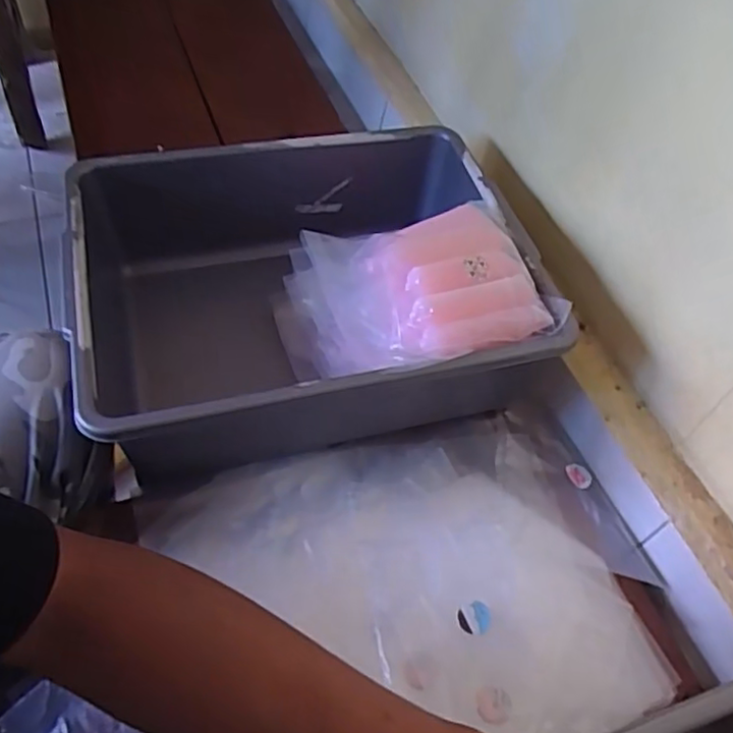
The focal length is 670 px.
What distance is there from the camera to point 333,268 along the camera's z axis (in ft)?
1.947

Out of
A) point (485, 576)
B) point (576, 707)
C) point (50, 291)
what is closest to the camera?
point (576, 707)

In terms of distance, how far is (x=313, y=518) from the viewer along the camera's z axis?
54.7 cm

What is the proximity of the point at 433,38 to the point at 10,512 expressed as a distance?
913 millimetres

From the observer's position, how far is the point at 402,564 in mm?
524

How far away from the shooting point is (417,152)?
0.682 metres

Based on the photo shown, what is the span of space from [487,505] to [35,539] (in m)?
0.339

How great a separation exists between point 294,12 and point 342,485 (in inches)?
32.05

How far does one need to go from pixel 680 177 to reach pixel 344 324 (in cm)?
27.9

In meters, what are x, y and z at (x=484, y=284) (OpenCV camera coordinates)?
(0.094, -0.065, 0.537)

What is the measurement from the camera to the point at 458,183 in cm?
67.7

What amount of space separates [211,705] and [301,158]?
0.500 metres

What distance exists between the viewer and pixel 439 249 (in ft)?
1.773

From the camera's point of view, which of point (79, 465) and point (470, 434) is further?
point (470, 434)

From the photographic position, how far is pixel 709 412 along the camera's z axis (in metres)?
0.525

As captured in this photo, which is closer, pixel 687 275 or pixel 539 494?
pixel 687 275

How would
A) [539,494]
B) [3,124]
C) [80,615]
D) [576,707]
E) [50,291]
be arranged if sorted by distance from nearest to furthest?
[80,615] → [576,707] → [539,494] → [50,291] → [3,124]

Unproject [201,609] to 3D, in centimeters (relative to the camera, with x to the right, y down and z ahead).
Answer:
(-8.8, 12.9, 35.7)

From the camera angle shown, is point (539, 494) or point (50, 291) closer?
point (539, 494)

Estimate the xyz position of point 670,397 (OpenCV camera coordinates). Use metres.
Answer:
(0.254, 0.026, 0.562)

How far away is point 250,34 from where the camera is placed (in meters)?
0.996

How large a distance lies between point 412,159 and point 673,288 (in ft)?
0.945

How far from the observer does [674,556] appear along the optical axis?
20.99 inches
